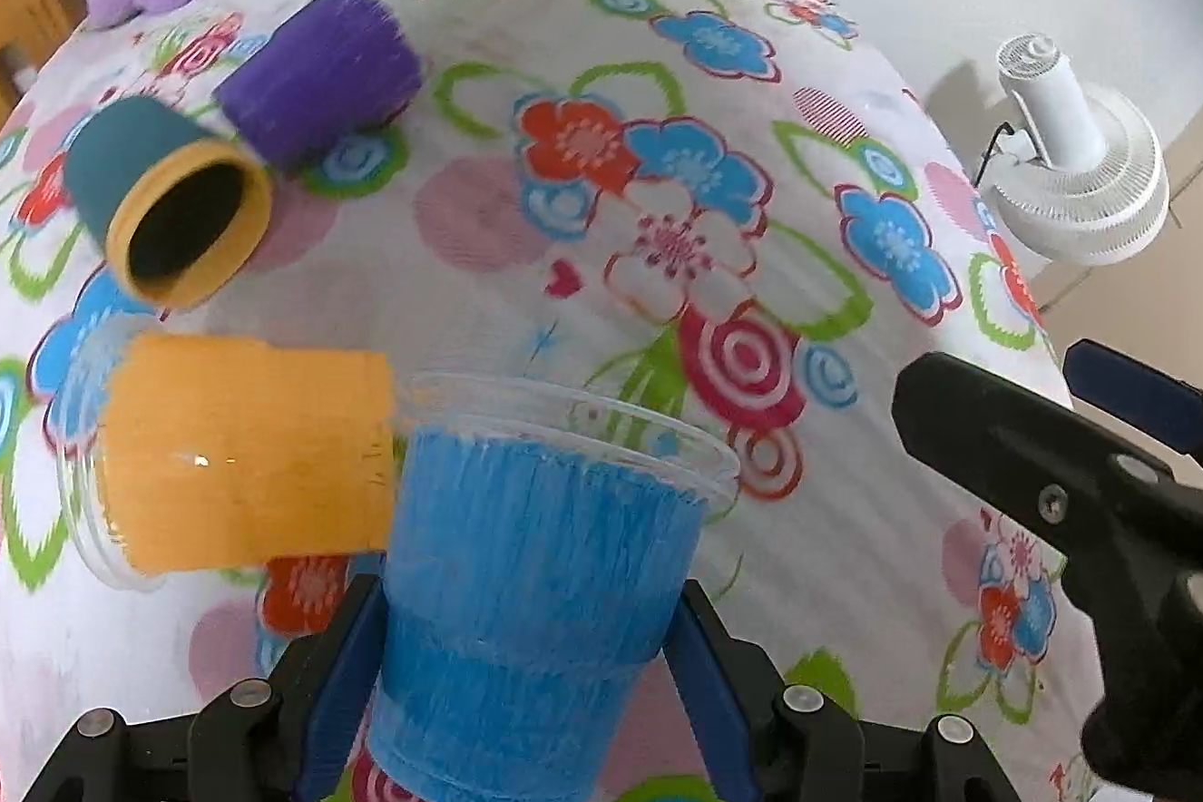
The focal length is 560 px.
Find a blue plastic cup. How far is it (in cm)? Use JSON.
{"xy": [549, 510], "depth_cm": 8.8}
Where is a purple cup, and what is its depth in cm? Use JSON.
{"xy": [337, 72], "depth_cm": 17.5}
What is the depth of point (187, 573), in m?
0.16
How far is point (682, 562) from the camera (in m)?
0.10
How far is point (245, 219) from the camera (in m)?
0.19
